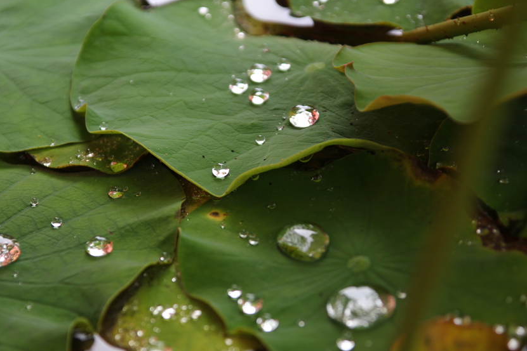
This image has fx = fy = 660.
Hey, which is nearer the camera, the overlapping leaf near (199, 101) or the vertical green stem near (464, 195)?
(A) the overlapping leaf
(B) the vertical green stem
B

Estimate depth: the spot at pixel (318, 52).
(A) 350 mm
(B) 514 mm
A

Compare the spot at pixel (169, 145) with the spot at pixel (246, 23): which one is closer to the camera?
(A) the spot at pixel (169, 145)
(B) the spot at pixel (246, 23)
A

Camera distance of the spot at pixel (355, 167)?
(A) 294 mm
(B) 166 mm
A

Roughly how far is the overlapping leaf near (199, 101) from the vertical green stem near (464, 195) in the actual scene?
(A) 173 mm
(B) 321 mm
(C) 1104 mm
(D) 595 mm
A

